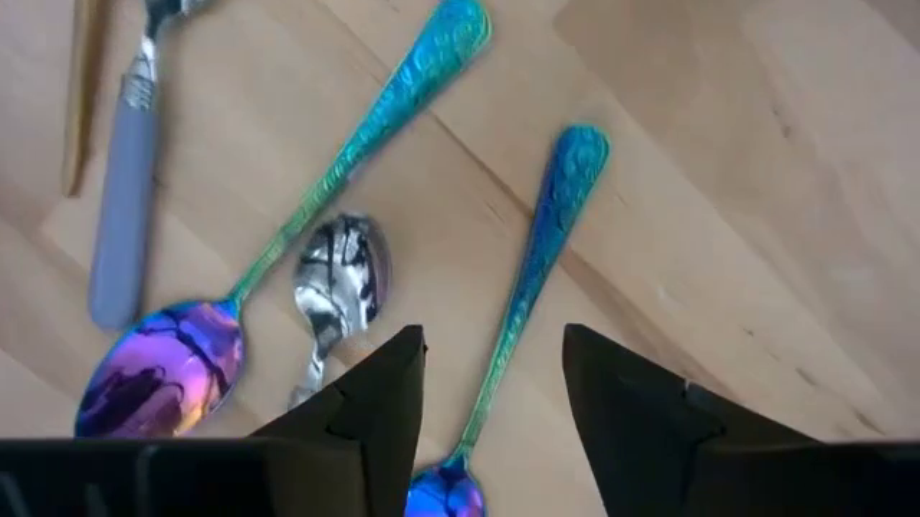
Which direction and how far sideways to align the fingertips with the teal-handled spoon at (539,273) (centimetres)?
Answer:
2.0 right
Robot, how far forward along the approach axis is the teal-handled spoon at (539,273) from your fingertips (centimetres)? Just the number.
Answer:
6.8
